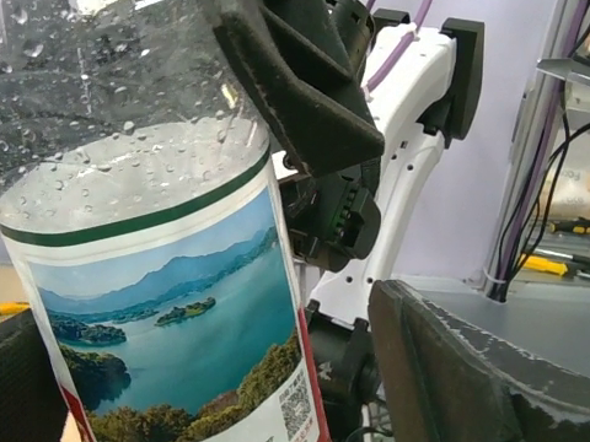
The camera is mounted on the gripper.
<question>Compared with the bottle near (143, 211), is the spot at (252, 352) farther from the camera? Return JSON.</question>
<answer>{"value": true}</answer>
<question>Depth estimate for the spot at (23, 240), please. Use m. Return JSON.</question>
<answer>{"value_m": 0.088}</answer>
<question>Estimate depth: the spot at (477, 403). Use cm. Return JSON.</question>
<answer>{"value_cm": 8.8}</answer>
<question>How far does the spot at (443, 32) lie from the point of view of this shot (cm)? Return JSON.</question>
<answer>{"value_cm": 43.5}</answer>
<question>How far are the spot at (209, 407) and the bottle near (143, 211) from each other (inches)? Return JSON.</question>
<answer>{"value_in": 1.7}</answer>
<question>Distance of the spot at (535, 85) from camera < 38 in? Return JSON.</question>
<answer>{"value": true}</answer>
